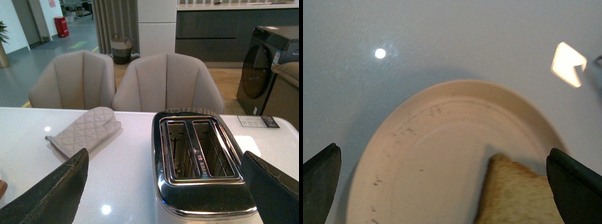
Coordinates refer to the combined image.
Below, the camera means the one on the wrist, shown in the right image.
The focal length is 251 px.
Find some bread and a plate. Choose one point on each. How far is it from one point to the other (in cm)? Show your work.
Bread: at (520, 211), depth ≈ 21.5 cm
Plate: at (420, 161), depth ≈ 22.3 cm
Difference across the image ≈ 9.6 cm
Depth difference = 22.3 - 21.5 = 0.8 cm
Distance = √(difference across the image² + depth difference²) = √(9.6² + 0.8²) = 9.6 cm
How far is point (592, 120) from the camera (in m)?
0.321
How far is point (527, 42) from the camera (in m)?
0.320
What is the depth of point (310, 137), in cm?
20.7
